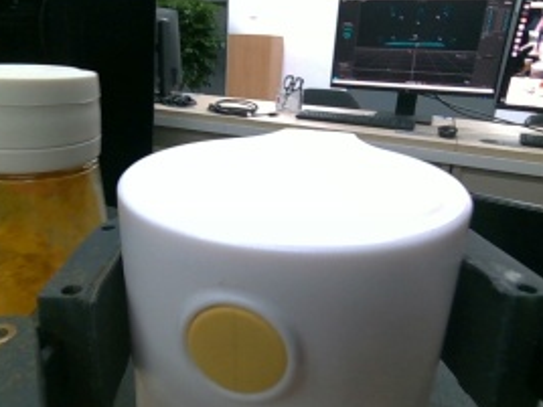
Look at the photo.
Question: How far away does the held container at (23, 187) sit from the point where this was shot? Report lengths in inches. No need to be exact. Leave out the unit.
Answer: 6

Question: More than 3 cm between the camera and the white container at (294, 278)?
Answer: yes

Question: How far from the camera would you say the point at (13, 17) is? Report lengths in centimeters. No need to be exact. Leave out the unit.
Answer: 131

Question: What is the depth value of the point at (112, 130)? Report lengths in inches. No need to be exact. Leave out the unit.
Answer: 58

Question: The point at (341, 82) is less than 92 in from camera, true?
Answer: yes

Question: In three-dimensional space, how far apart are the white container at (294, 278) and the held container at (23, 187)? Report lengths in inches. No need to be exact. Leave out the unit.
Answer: 5

